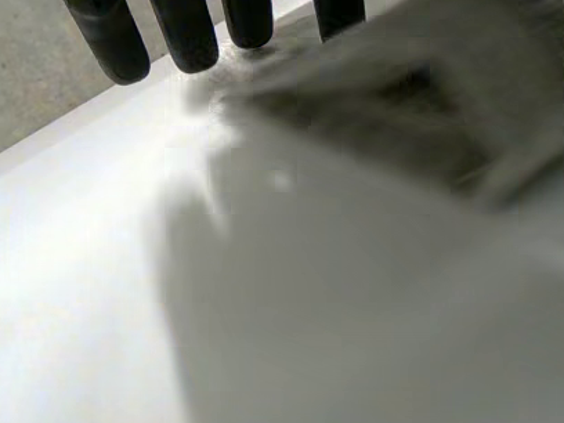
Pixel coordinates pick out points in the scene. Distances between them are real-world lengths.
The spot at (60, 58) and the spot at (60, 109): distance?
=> approximately 2.0 inches
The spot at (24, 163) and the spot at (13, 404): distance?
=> approximately 10.6 inches
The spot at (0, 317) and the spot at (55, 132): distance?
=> approximately 11.3 inches
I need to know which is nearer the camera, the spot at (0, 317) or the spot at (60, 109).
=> the spot at (0, 317)
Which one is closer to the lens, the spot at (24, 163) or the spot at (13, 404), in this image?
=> the spot at (13, 404)
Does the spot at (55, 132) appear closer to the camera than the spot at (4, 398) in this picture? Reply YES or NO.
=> NO
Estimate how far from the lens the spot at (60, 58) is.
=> approximately 22.3 inches
